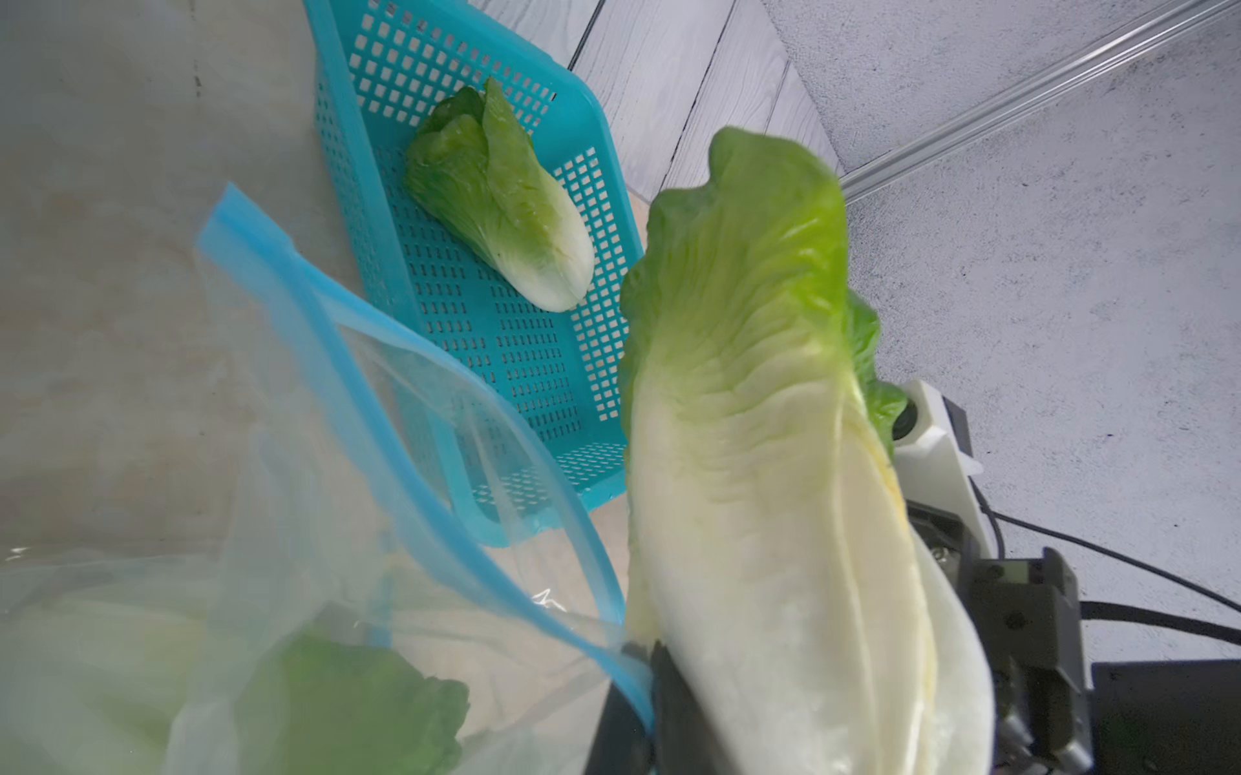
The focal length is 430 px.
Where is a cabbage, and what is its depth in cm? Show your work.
Location: (476, 179)
Opposite edges: (455, 235), (551, 177)
Size in pixels = √((551 − 455)² + (235 − 177)²) = 112 px
True size ≈ 8.5 cm
Distance from the camera = focal length × true size / size in pixels = 430 × 8.5 / 112 = 32.6 cm
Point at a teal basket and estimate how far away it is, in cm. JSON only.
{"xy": [398, 52], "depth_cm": 29.1}
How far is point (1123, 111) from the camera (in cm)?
54.0
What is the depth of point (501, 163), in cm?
30.0
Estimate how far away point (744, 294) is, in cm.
8.6
